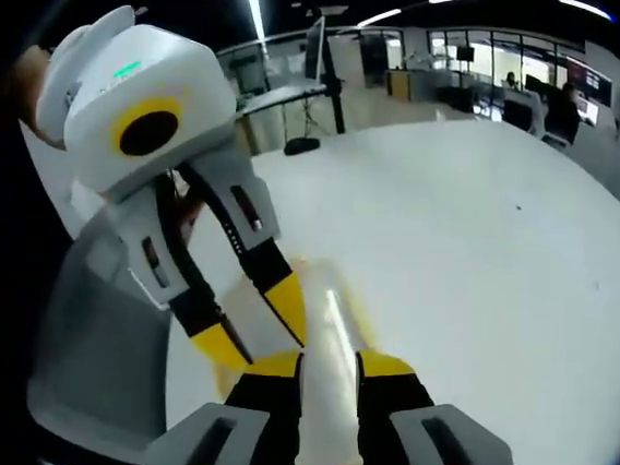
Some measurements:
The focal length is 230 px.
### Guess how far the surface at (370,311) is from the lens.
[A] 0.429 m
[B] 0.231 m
B

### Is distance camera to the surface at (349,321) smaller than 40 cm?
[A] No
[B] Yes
B

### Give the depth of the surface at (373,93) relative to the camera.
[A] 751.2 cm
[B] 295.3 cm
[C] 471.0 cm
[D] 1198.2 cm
C

